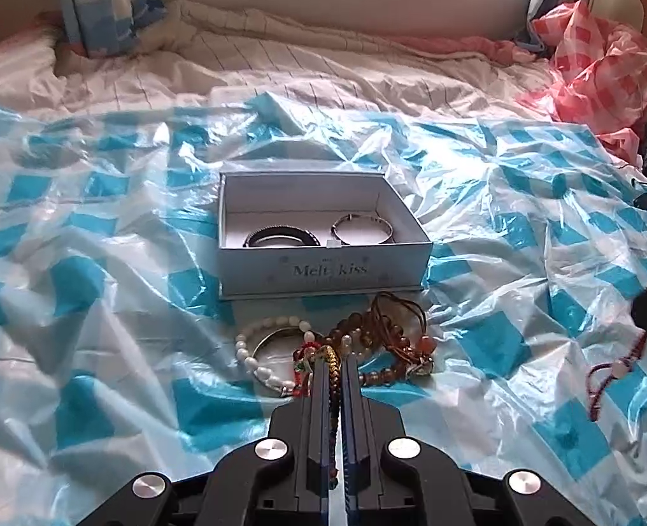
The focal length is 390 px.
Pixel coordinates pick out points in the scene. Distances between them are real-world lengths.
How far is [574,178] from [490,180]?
24.8 centimetres

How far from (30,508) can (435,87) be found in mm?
992

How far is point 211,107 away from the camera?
1.934 feet

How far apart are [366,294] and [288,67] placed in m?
0.672

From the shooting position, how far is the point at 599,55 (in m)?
0.903

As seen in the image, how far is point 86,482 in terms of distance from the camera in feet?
0.577

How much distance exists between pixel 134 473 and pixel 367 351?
0.187 meters

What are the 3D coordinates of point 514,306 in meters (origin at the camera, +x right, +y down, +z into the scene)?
(0.172, 0.038, 0.325)

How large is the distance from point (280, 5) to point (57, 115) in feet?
2.341

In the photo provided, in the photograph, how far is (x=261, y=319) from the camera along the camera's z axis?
0.988 ft

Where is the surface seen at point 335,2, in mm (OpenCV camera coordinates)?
(35, -773, 983)

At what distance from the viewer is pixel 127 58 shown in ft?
2.495

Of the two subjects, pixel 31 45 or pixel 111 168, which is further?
pixel 31 45

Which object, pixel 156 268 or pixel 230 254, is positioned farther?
pixel 156 268

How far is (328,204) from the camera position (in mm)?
433

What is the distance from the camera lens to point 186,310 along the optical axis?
0.278 metres

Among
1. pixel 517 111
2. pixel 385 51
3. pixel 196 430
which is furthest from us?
pixel 385 51

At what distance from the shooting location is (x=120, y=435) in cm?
19.1

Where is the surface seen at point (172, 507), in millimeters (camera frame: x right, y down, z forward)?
(-30, 48, 62)

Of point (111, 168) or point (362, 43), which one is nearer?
point (111, 168)

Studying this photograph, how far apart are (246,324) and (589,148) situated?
0.819m

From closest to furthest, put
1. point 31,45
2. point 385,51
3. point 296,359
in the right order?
point 296,359, point 31,45, point 385,51

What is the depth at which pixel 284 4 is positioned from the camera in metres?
0.944
